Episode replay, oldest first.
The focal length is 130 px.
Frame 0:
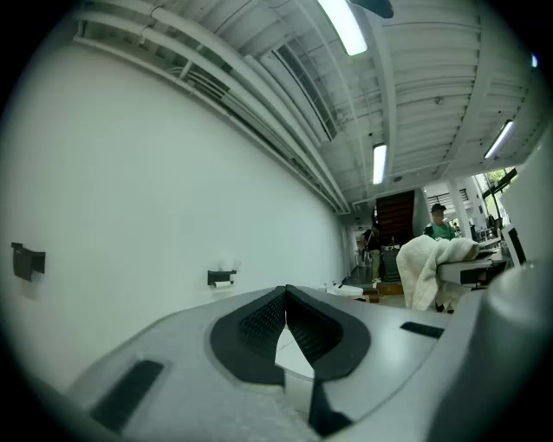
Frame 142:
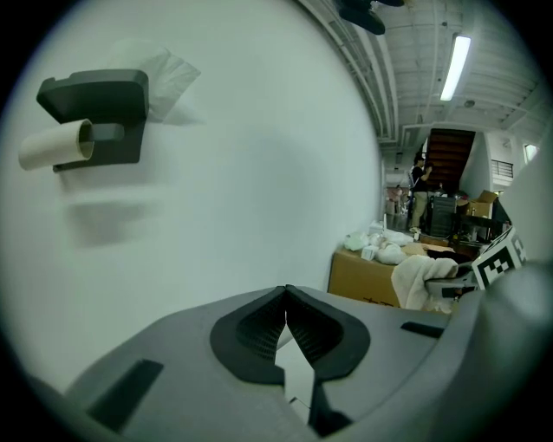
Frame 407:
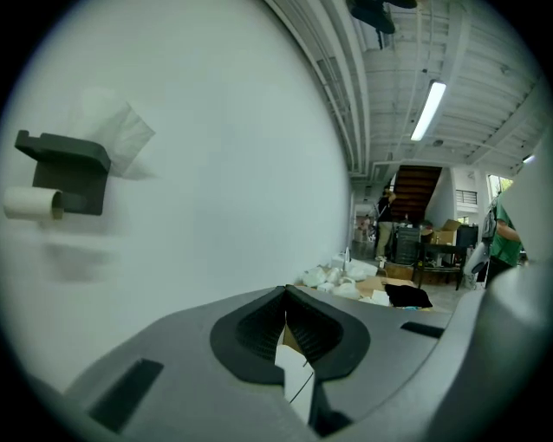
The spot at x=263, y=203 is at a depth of 51 cm.
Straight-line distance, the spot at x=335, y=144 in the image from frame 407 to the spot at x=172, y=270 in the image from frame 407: 218 cm.
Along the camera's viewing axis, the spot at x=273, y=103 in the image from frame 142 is 31 cm out.
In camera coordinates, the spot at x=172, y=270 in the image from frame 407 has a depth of 25 cm.
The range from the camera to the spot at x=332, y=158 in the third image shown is 147 cm.
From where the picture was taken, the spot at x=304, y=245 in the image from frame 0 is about 195 cm away.
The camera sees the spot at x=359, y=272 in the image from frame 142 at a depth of 58 cm.
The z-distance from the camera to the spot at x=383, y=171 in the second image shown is 317 cm.
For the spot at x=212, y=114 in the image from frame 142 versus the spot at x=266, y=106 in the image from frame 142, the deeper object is the spot at x=266, y=106 in the image from frame 142.
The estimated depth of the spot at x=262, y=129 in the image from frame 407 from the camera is 46 cm.
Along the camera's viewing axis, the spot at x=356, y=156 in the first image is 208 cm out.
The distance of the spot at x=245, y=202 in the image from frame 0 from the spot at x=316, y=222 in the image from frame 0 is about 178 cm.
